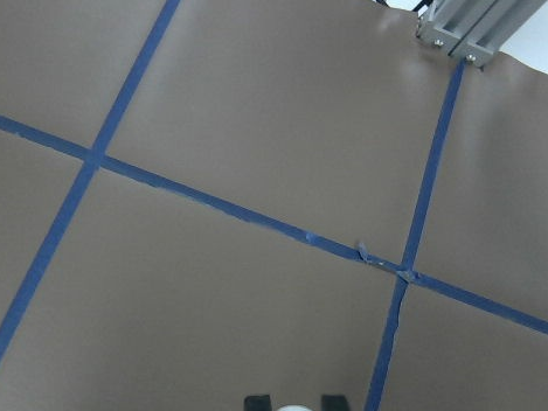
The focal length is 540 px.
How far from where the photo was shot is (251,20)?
18.13 inches

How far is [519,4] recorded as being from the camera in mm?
433

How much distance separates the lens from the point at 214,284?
1.228ft

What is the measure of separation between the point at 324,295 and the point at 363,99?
0.564 ft

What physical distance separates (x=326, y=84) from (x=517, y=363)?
0.863ft

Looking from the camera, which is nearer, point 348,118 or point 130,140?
point 130,140

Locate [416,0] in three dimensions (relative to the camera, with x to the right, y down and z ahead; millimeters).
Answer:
(133, -191, 523)

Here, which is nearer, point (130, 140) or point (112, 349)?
point (112, 349)

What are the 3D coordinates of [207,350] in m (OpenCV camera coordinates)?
(-0.045, 0.098, 0.357)

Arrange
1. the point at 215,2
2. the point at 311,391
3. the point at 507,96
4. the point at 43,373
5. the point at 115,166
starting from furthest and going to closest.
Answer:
the point at 507,96, the point at 215,2, the point at 115,166, the point at 311,391, the point at 43,373

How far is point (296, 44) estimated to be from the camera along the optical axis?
462mm

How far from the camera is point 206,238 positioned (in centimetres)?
38.5

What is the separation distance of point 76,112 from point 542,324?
1.275 feet

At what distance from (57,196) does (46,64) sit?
0.348 feet

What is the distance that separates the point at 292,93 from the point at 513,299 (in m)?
0.237

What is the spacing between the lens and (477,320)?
412 mm

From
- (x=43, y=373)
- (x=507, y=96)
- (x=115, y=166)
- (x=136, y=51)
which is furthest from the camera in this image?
(x=507, y=96)

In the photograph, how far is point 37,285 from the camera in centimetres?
34.7

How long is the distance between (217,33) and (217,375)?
271 mm

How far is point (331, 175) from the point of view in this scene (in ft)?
1.399

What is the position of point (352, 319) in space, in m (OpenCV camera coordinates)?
(0.056, 0.082, 0.389)

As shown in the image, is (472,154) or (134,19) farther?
(472,154)

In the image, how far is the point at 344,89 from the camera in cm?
45.8
